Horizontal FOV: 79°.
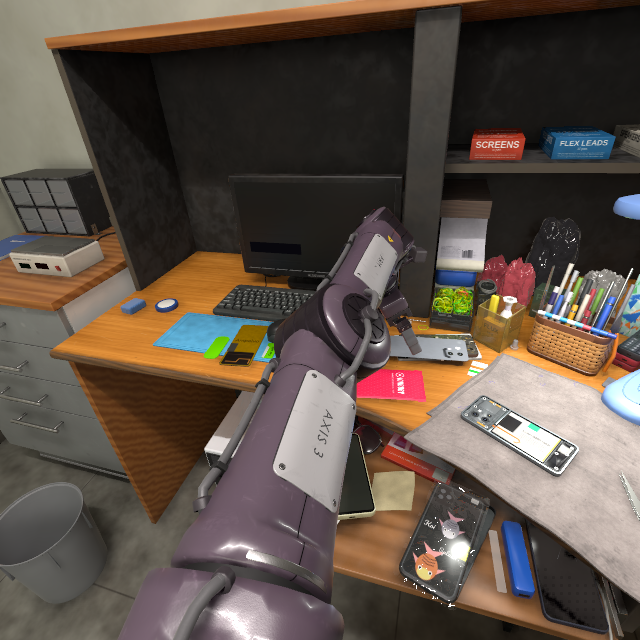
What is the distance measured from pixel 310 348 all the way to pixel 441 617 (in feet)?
3.74

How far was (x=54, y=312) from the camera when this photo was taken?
0.97 meters

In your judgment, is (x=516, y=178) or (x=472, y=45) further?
(x=516, y=178)

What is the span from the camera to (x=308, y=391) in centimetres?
28.1

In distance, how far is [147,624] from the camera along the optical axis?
171 millimetres

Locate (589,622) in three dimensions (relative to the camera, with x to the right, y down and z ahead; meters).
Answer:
(0.334, 0.375, 0.477)

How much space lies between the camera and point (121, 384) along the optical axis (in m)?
1.11

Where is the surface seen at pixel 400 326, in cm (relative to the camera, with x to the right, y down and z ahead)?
(14.6, 1.2, 69.8)

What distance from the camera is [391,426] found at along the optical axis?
2.199ft

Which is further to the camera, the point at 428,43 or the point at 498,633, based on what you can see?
the point at 498,633

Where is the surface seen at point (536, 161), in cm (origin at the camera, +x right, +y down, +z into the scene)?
(43.1, -31.5, 76.5)

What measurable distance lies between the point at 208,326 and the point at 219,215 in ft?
1.67

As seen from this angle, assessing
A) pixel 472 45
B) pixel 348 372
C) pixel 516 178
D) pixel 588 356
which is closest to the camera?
pixel 348 372

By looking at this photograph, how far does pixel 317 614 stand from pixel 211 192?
127.8cm

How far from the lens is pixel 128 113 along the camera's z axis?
104.5 centimetres

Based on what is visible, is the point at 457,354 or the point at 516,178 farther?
the point at 516,178

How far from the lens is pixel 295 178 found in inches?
36.90

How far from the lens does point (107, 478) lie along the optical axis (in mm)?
1501

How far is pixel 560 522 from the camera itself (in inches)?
19.86

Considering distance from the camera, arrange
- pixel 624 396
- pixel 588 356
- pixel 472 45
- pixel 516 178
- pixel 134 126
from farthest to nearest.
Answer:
pixel 134 126 > pixel 516 178 > pixel 472 45 > pixel 588 356 > pixel 624 396

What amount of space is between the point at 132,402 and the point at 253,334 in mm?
520

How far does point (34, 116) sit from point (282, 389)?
1650 mm

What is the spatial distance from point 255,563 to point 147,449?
4.019 feet
